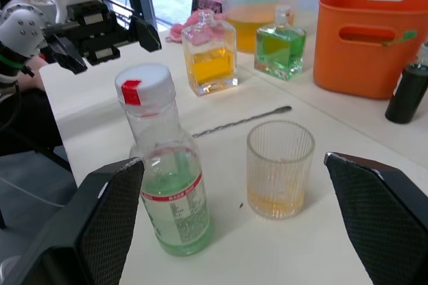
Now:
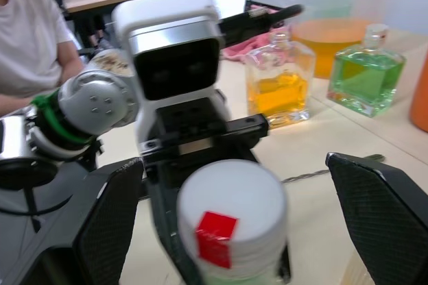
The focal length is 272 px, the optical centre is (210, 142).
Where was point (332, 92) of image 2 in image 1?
[258, 63]
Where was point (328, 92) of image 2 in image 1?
[255, 64]
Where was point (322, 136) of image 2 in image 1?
[248, 97]
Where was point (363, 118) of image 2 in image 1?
[281, 81]
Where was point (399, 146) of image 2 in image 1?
[303, 99]
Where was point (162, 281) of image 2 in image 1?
hidden
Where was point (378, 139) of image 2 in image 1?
[289, 96]
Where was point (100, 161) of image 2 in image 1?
[64, 127]
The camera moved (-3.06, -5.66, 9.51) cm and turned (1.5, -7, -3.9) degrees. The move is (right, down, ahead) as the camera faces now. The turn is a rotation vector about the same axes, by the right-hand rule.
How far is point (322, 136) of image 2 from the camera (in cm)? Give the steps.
Same point in image 1: (248, 97)
Lens distortion: small
Corrected for the turn = (248, 97) rotated by (-1.5, 7, 3.9) degrees = (285, 107)
Shift in x = 285 - 322 = -37 px
Pixels from centre = 285 - 210 = 75 px
Depth = (focal length * move right - pixels from centre * move ahead) / shift = (272 * (-3.06) - 75 * 9.51) / (-37) = (-832.32 - 713.25) / (-37) = -1545.57 / (-37) = 41.8 cm
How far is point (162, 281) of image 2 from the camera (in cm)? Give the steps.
Same point in image 1: hidden, so can't triangulate
Estimated depth: about 25.9 cm
